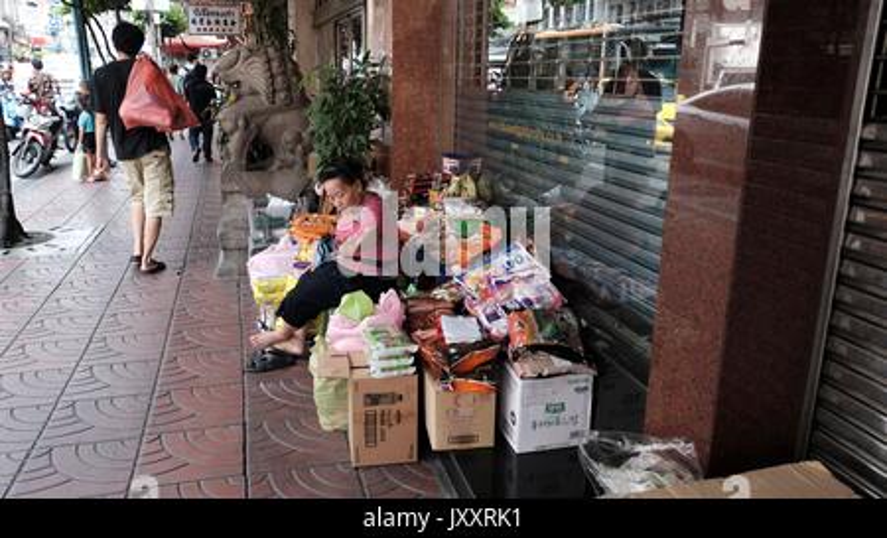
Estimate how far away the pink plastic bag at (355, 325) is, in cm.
337.3
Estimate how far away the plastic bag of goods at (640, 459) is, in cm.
230.5
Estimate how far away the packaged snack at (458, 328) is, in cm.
321.3
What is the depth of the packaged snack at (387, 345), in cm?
316.0
